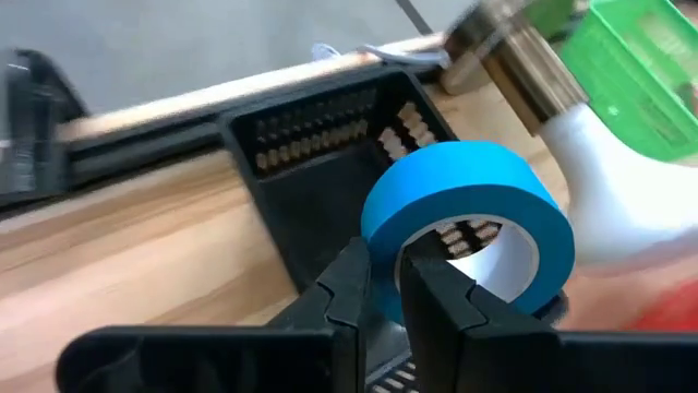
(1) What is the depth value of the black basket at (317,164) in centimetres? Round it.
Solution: ~22 centimeters
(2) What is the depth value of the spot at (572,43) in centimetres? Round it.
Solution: ~31 centimeters
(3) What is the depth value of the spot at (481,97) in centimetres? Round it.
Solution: ~29 centimeters
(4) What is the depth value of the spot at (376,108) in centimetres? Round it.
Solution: ~21 centimeters
